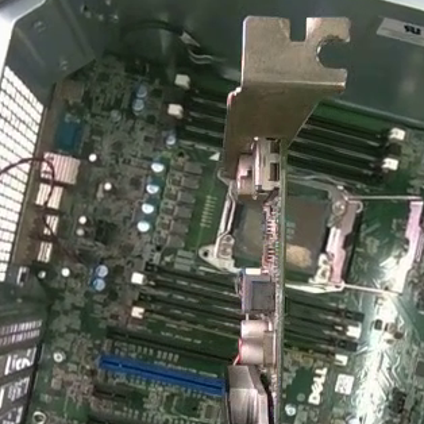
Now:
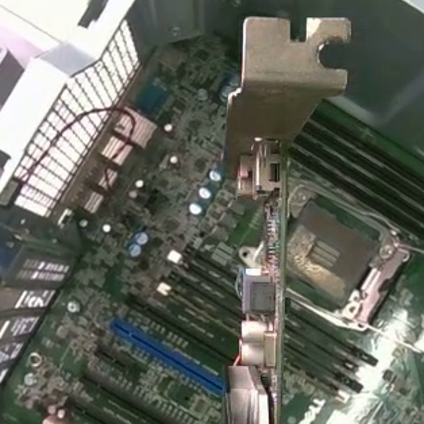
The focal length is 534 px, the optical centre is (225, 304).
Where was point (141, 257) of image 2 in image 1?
[107, 288]
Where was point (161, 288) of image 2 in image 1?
[135, 312]
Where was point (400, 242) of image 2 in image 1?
[349, 194]
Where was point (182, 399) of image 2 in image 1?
[191, 410]
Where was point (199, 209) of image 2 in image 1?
[147, 226]
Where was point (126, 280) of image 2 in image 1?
[100, 315]
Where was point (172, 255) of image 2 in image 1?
[135, 278]
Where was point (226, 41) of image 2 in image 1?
[120, 57]
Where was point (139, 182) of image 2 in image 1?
[82, 219]
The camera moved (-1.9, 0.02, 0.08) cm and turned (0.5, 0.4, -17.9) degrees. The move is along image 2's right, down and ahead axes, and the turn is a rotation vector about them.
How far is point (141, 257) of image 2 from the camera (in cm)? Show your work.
Same point in image 1: (107, 288)
Lens distortion: small
Corrected for the turn = (107, 288) rotated by (-0.5, -0.4, 17.9) degrees = (113, 256)
Shift in x = 113 − 141 = -28 px
Pixels from centre = 113 − 225 = -112 px
Depth = (focal length × move right − pixels from centre × move ahead) / shift = (534 × (-1.9) − (-112) × 0.08) / (-28) = (-1014.6 − (-8.96)) / (-28) = -1005.64 / (-28) = 35.9 cm
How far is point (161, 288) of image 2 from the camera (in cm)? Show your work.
Same point in image 1: (135, 312)
Lens distortion: small
Corrected for the turn = (135, 312) rotated by (-0.5, -0.4, 17.9) degrees = (132, 288)
Shift in x = 132 − 161 = -29 px
Pixels from centre = 132 − 225 = -93 px
Depth = (focal length × move right − pixels from centre × move ahead) / shift = (534 × (-1.9) − (-93) × 0.08) / (-29) = (-1014.6 − (-7.44)) / (-29) = -1007.16 / (-29) = 34.7 cm
